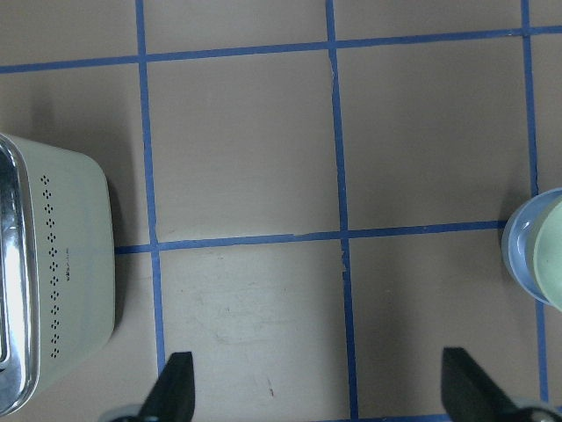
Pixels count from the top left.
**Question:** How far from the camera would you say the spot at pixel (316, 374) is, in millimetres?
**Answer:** 516 millimetres

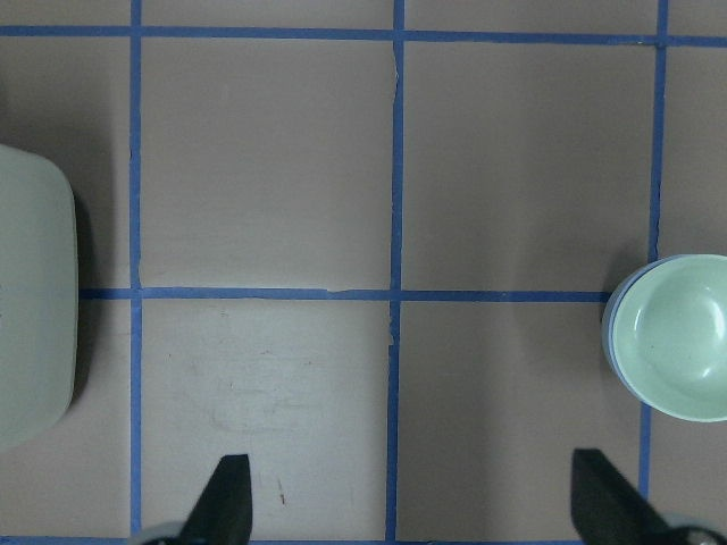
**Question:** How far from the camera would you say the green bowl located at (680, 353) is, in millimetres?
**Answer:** 485 millimetres

